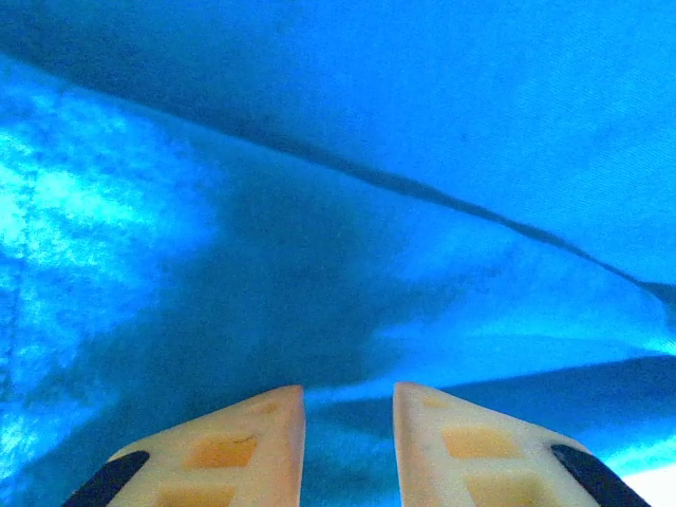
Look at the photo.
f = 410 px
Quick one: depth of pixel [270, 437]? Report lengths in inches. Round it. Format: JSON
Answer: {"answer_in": 3}
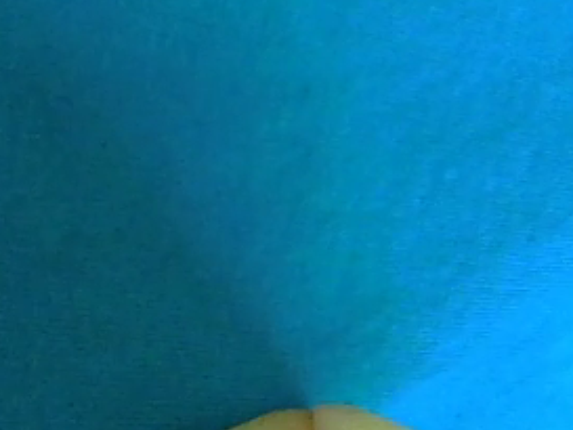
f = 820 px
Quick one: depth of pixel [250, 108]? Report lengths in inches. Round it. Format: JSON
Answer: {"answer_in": 3}
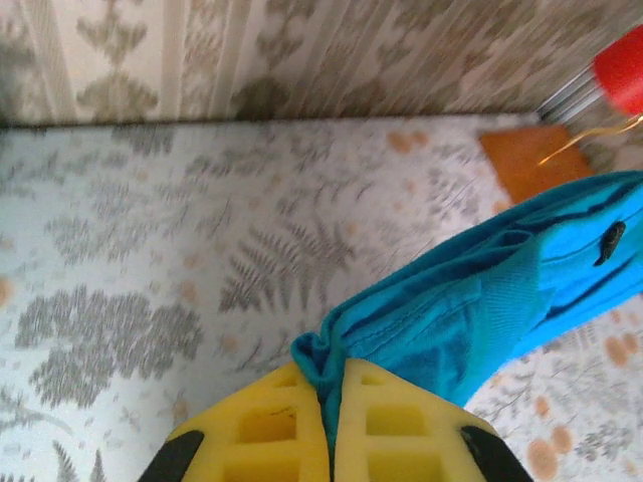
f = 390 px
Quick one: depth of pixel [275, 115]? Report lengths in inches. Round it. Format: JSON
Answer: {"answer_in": 18}
